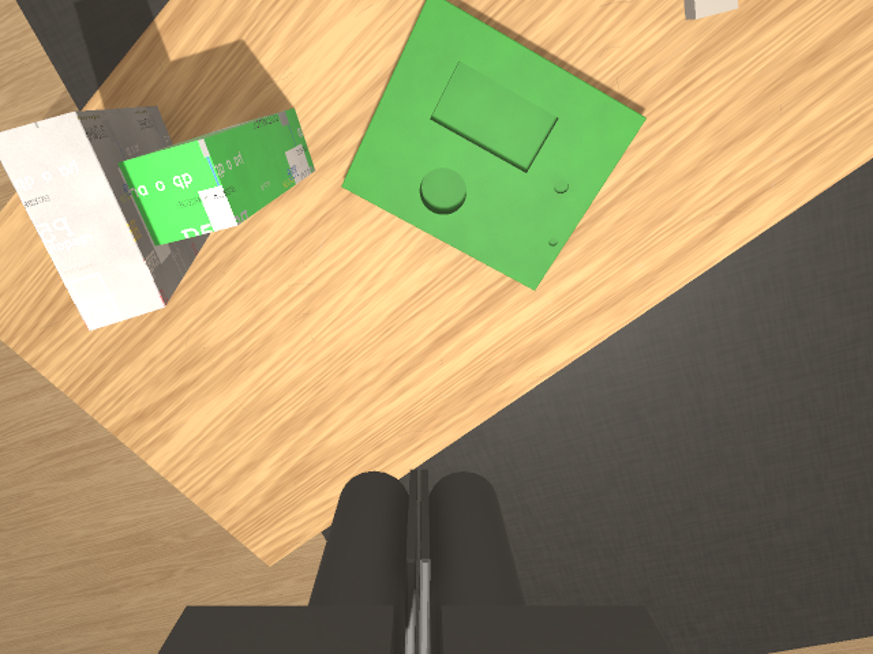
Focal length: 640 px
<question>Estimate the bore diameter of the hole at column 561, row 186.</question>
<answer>1.0 cm</answer>
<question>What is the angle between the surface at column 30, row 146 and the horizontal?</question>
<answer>18°</answer>
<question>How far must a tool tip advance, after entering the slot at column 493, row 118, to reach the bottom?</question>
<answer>0.8 cm</answer>
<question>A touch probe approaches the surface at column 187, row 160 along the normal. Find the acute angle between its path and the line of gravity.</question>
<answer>0°</answer>
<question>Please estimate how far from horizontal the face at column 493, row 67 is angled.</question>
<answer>0°</answer>
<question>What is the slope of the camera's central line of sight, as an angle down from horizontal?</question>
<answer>65°</answer>
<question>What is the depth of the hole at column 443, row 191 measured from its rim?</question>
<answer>1.2 cm</answer>
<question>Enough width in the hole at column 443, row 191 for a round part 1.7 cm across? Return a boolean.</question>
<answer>True</answer>
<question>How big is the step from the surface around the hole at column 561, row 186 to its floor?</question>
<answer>0.3 cm</answer>
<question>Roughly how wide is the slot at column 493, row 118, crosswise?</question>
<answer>4.0 cm</answer>
